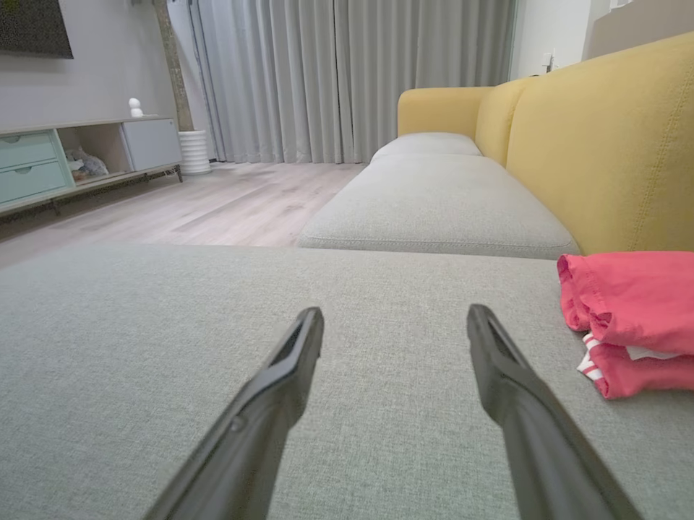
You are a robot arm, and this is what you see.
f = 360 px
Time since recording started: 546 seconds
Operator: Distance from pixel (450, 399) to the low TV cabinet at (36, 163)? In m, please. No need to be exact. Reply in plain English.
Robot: roughly 2.5 m
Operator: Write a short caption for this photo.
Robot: Folded clothing on a living room sofa
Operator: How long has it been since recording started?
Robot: 546 seconds
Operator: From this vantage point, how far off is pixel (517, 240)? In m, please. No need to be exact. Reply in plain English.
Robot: Somewhere near 0.6 m.
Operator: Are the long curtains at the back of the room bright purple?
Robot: No, the curtains are grey.
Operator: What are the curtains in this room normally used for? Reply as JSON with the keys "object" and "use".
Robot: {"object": "curtains", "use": "covering a window to block light and give privacy"}
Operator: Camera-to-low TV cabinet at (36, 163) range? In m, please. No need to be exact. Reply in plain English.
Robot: Roughly 2.0 m from the viewpoint.
